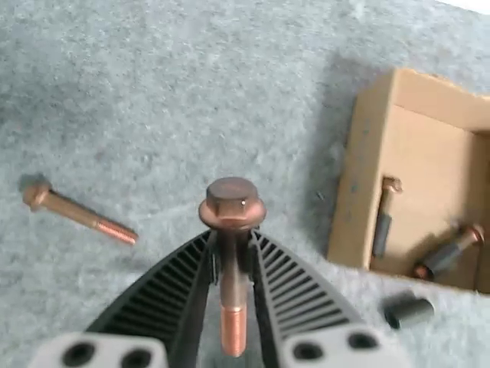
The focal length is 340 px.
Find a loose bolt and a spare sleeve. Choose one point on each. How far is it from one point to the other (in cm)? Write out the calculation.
Loose bolt: at (76, 217), depth ≈ 22.7 cm
Spare sleeve: at (408, 311), depth ≈ 27.4 cm
Difference in the image plane ≈ 25.2 cm
Depth difference = 27.4 - 22.7 = 4.7 cm
Total distance = √(difference in the image plane² + depth difference²) = √(25.2² + 4.7²) = 25.6 cm
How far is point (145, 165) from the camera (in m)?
0.25
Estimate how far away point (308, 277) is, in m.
0.10
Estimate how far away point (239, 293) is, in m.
0.13
